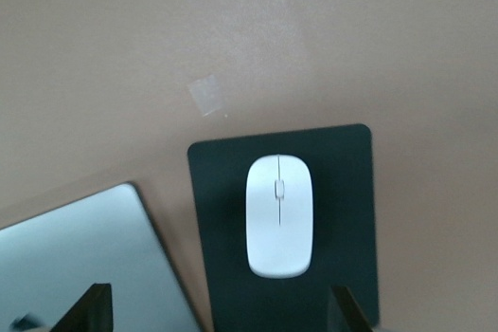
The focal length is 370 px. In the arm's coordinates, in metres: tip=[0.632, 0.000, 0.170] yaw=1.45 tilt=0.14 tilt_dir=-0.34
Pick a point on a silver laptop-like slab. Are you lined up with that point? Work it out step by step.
Silver laptop-like slab: pixel (52, 274)
Where the gripper would land: (238, 181)
Offset right in the picture ≈ -0.174 m
Offset up in the picture ≈ -0.084 m
Picture right, in the arm's axes = (cos(yaw), sin(yaw)) = (cos(1.45), sin(1.45)) = (0.121, 0.993)
Picture up, in the arm's axes = (-sin(yaw), cos(yaw)) = (-0.993, 0.121)
Move = offset right × picture right + offset up × picture up = -0.174 × (0.121, 0.993) + (-0.084) × (-0.993, 0.121) = (0.062, -0.183) m
New position = tip + move = (0.632, 0.000) + (0.062, -0.183) = (0.694, -0.183) m
Distance to move = √(0.062² + (-0.183)²) = 0.193 m
Lined up (within 0.02 m)? 0.193 ≥ 0.02, so no
